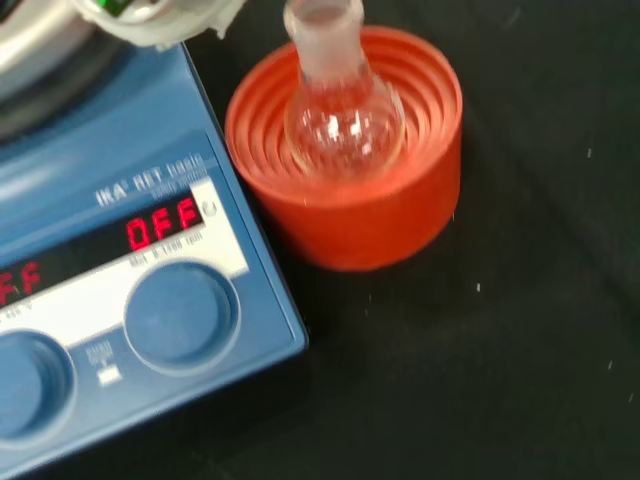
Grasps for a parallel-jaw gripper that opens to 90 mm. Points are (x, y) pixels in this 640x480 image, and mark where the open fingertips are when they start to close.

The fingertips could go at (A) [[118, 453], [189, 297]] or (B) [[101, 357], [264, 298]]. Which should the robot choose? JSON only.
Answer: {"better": "B", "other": "finger_hits_object"}

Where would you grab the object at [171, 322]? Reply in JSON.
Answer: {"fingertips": [[141, 389], [218, 245]]}

